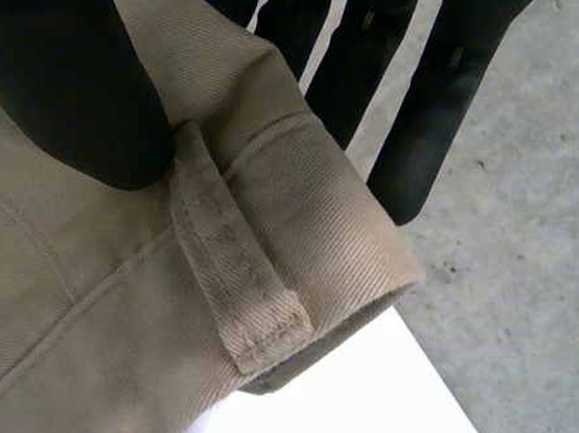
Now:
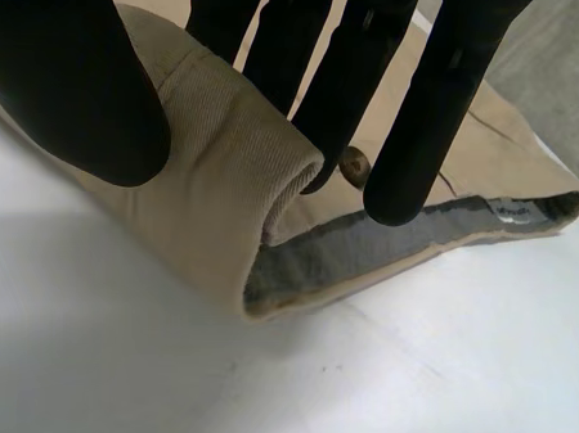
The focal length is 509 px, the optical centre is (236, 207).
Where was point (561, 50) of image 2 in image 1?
[364, 151]
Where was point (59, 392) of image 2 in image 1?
out of view
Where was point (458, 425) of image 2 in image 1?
out of view
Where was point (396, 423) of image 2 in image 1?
out of view
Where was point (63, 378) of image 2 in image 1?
out of view
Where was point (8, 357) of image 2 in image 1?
out of view
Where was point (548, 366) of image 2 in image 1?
out of view
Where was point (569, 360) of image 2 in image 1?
out of view
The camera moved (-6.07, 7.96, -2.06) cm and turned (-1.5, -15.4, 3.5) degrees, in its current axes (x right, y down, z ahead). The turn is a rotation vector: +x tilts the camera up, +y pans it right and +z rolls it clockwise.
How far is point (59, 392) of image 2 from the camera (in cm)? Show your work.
Match in image 1: out of view, so can't triangulate
Estimated depth ≈ 13.9 cm
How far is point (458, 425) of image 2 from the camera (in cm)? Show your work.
Match in image 1: out of view, so can't triangulate
Estimated depth ≈ 20.7 cm
